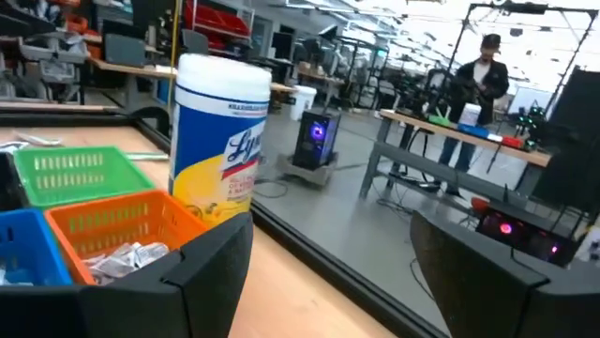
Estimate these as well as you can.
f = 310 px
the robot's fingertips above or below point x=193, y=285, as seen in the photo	above
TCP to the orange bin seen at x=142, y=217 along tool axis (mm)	173
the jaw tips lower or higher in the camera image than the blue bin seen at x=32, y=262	higher
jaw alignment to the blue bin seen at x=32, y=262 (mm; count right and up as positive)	-229, -99
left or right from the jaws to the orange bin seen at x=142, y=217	left
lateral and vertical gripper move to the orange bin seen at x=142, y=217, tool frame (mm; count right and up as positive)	-171, -95
